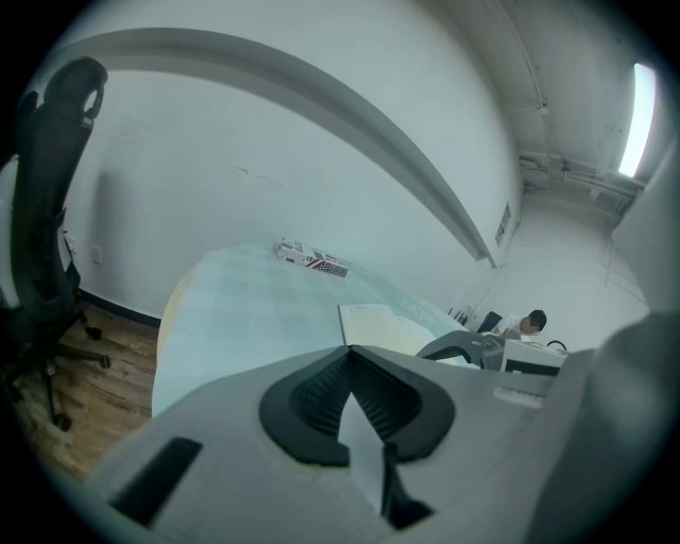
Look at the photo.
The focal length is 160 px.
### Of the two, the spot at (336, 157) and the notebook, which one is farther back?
the spot at (336, 157)

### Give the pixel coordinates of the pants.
can't see any pants

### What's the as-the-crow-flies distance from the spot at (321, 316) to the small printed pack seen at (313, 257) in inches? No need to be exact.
about 11 inches

